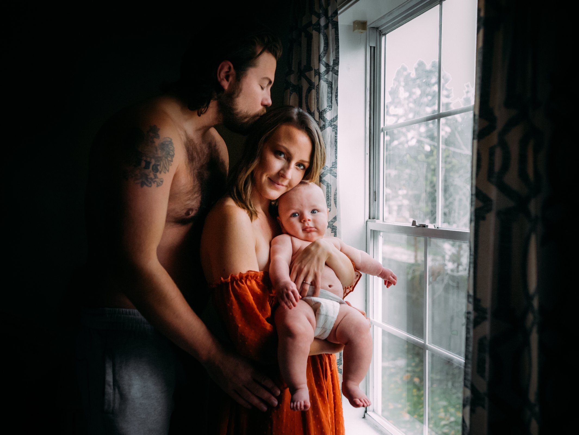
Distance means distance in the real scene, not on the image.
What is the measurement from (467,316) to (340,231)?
72 cm

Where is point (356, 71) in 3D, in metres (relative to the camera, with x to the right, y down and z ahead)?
(0.33, -0.72, 1.77)

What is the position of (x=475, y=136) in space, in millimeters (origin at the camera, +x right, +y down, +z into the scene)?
(510, -221, 973)

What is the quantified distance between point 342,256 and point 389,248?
0.59 m

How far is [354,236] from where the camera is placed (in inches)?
71.4

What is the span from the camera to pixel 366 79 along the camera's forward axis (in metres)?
1.78

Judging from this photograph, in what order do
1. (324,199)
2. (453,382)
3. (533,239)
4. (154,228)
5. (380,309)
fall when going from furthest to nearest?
1. (380,309)
2. (453,382)
3. (324,199)
4. (154,228)
5. (533,239)

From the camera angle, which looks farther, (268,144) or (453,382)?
(453,382)

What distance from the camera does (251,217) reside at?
116 centimetres

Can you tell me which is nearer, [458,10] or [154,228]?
[154,228]

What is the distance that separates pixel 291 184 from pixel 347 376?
2.09 ft

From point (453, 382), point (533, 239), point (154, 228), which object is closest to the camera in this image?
point (533, 239)

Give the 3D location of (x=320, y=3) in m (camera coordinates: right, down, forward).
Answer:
(0.13, -0.92, 1.55)

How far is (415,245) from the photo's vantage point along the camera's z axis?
160cm

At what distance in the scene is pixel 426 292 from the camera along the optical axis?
1.56m

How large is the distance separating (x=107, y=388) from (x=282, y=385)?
1.64 feet

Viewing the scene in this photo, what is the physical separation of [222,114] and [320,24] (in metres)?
0.71

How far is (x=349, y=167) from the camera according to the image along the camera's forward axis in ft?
5.79

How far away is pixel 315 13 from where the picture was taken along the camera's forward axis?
5.02 feet

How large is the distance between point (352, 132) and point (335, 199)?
41cm

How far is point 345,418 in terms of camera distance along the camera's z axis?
182cm

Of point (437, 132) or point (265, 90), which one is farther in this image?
point (437, 132)

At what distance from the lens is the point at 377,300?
6.04 ft
